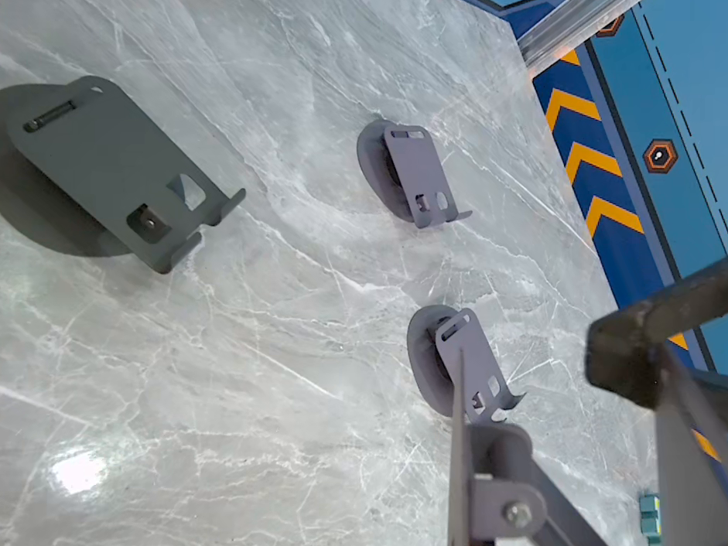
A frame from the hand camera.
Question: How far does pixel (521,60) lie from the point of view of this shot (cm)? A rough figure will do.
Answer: 69 cm

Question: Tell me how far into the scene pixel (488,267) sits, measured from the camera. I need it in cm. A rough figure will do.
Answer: 47 cm

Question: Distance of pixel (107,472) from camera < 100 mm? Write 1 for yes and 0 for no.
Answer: 0

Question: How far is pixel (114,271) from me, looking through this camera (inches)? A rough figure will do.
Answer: 11 in

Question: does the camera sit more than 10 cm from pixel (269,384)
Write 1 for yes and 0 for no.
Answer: 1

